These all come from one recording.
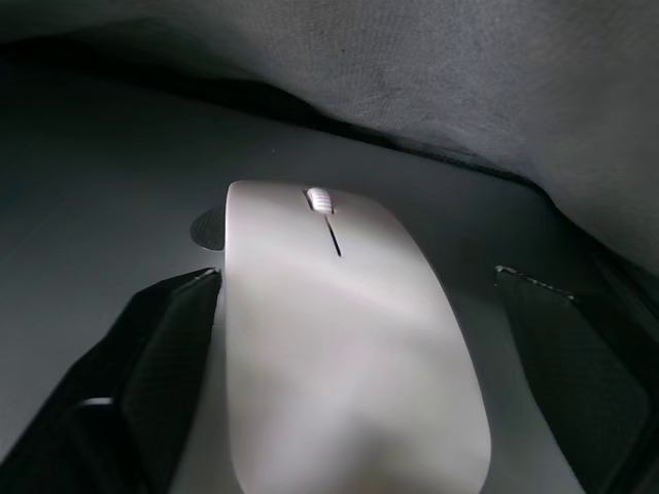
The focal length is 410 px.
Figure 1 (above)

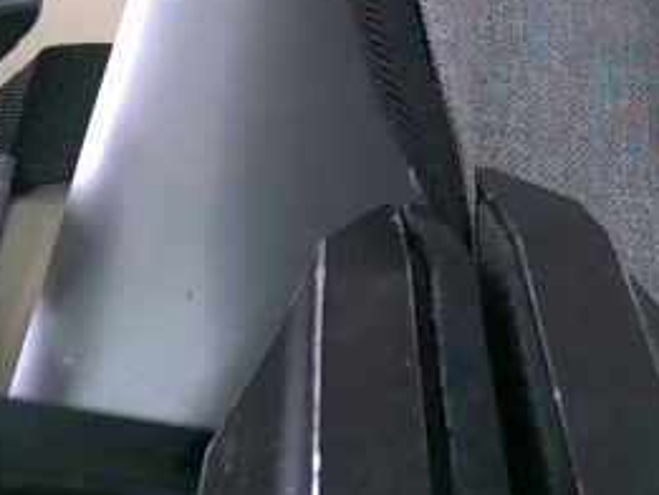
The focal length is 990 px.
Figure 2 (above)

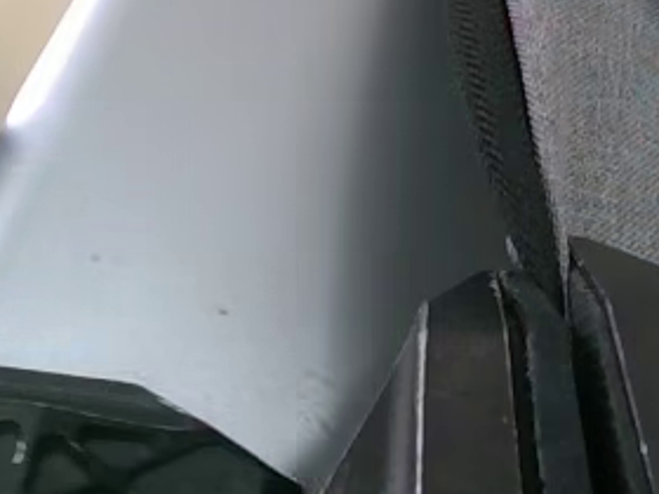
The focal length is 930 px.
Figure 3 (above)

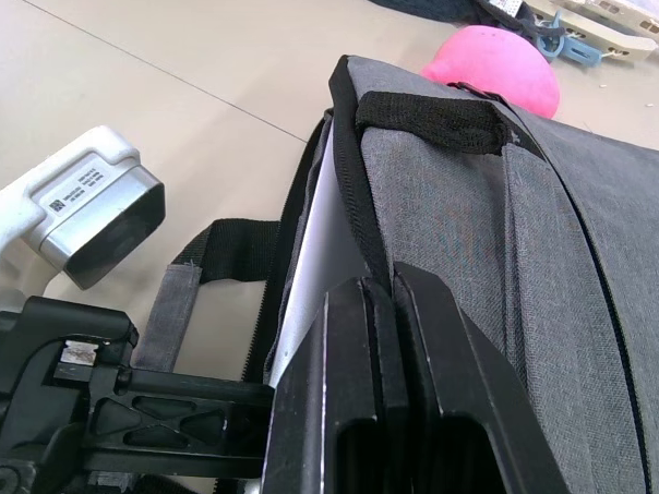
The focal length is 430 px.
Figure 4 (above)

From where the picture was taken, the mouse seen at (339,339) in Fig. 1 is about 87 millimetres away.
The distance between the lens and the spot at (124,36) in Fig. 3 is 155 millimetres.
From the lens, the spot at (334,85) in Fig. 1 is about 165 millimetres away.
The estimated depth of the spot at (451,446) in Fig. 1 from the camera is 76 millimetres.
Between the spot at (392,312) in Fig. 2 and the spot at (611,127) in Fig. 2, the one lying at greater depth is the spot at (611,127) in Fig. 2.
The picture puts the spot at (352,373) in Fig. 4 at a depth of 62 millimetres.
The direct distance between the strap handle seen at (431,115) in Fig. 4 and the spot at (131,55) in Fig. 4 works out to 277 millimetres.
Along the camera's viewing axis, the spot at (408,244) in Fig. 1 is 116 millimetres out.
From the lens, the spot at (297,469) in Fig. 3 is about 119 millimetres away.
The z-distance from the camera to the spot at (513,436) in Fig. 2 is 65 millimetres.
